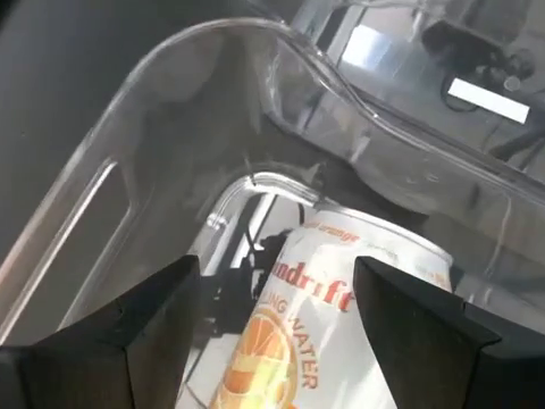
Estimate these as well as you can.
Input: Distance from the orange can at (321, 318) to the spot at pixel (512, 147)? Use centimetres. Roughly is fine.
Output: ~14cm
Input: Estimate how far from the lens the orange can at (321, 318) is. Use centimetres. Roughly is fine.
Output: That's 12cm.
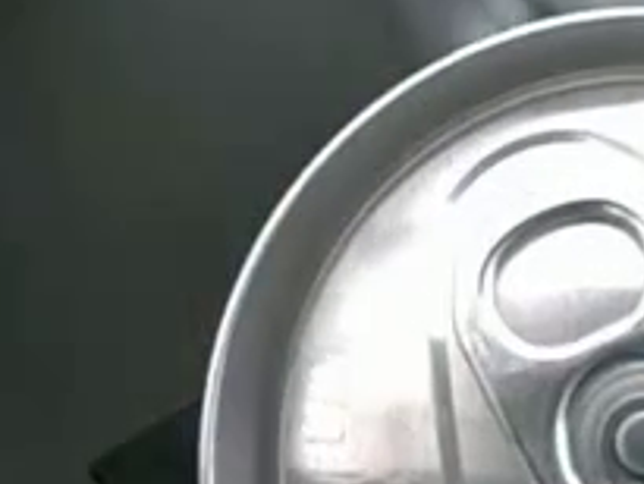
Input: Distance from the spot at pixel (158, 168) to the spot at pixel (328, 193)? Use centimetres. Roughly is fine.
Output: ~32cm
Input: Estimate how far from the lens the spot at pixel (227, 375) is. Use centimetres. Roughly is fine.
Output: That's 8cm.
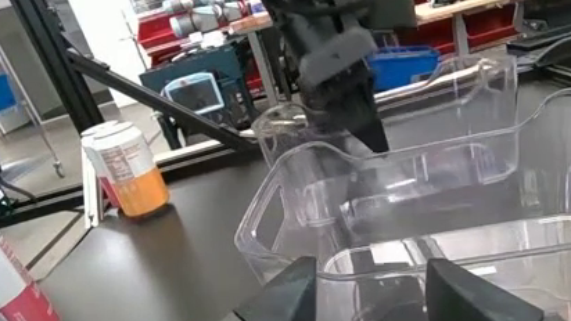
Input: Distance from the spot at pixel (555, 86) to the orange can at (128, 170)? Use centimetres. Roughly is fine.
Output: ~62cm
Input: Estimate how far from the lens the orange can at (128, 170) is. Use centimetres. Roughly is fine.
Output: That's 61cm.
